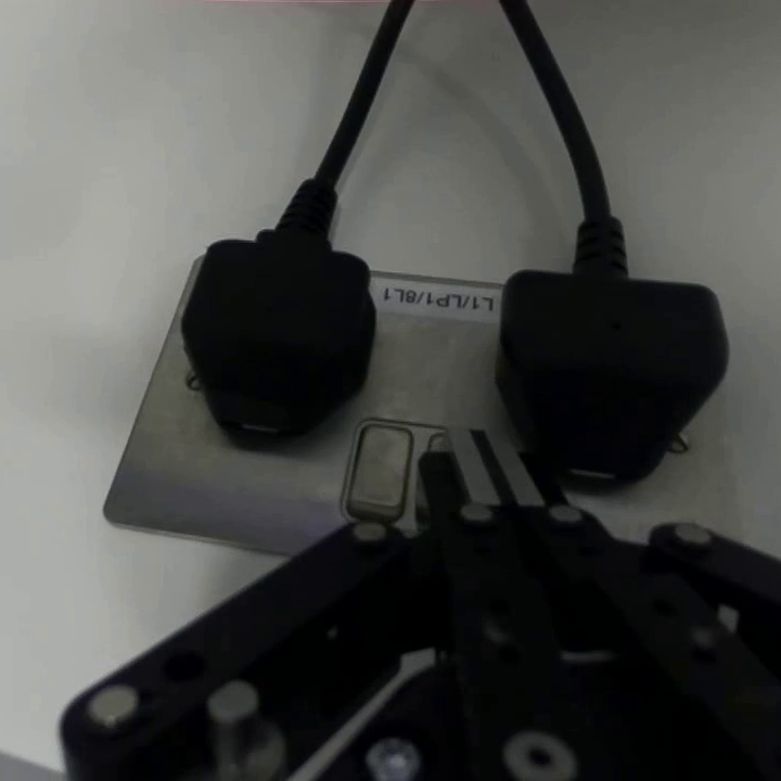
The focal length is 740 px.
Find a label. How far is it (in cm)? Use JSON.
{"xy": [417, 296], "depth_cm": 20.9}
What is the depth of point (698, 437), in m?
0.18
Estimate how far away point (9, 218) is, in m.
0.24
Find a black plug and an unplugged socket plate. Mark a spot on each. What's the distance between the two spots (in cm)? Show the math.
Black plug: pixel (278, 310), depth ≈ 18.1 cm
Unplugged socket plate: pixel (258, 495), depth ≈ 18.0 cm
Offset across the image ≈ 4.5 cm
Depth offset = 18.1 − 18.0 = 0.1 cm
Distance = √(offset across the image² + depth offset²) = √(4.5² + 0.1²) = 4.5 cm
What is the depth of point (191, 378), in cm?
19.8
